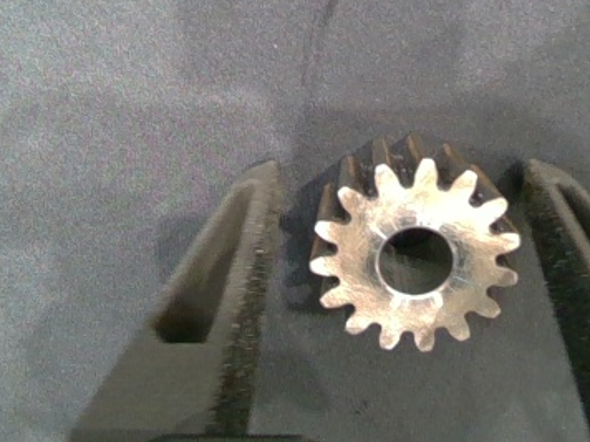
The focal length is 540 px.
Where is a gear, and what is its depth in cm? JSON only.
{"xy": [415, 229], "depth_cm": 11.2}
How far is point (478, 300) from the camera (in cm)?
10.7
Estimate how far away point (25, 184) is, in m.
0.126
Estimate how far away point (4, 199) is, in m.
0.128
